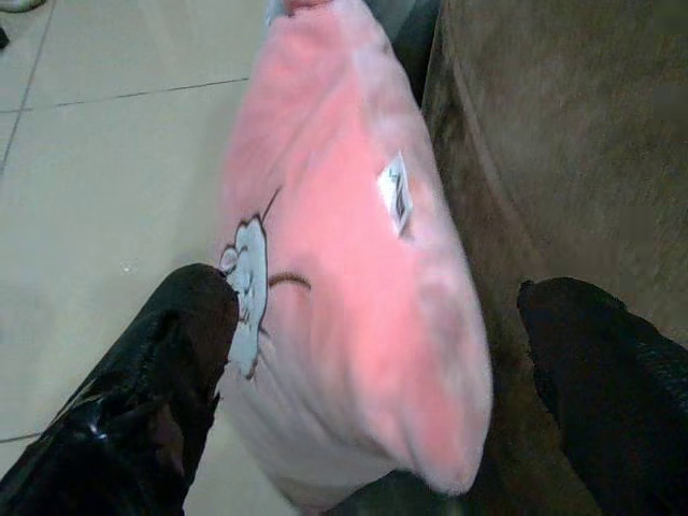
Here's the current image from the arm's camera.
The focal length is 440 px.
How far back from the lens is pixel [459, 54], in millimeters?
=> 207 millimeters
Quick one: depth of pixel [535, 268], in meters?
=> 0.146 meters
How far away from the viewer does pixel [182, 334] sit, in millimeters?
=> 71 millimeters
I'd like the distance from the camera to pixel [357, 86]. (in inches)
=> 7.4 inches
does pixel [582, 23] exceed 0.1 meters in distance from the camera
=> yes
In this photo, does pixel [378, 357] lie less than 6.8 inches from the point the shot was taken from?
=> yes
